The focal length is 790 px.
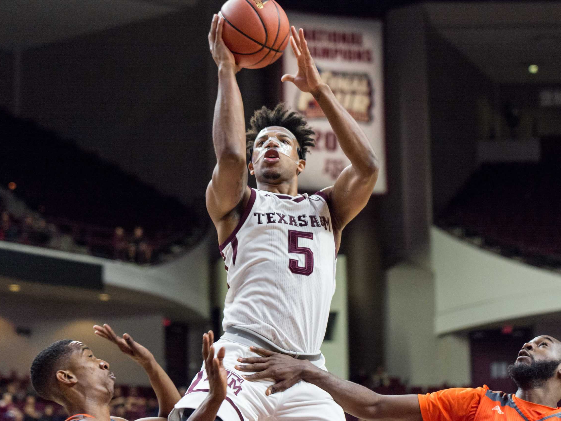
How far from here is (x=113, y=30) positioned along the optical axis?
64.8 ft

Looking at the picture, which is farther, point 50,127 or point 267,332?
point 50,127

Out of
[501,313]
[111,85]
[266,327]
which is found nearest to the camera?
[266,327]

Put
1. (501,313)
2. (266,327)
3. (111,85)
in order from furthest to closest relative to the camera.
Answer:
(111,85) > (501,313) > (266,327)

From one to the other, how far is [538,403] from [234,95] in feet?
7.07

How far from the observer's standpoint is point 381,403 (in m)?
3.85

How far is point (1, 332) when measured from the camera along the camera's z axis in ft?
56.7

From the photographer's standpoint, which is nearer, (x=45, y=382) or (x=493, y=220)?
(x=45, y=382)

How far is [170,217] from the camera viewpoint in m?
18.7

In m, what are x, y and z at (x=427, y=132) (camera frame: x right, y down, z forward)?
(3.59, -1.90, 19.18)

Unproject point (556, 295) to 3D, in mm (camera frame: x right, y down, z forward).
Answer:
(5837, 1790, 16609)

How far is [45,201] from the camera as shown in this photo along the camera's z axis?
17.2 m

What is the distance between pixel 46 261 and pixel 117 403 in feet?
9.63

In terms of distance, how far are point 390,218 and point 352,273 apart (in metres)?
1.72

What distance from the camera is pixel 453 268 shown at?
1827 centimetres

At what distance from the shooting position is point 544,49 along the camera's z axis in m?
20.9

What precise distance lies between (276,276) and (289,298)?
108 mm

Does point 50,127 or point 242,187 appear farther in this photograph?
point 50,127

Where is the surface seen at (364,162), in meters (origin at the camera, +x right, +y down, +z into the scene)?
(0.37, -0.21, 3.43)

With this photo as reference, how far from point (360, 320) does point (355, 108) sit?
508 centimetres

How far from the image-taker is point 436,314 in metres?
18.9

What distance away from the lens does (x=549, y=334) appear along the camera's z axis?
751 inches

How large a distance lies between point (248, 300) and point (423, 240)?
15.8 meters
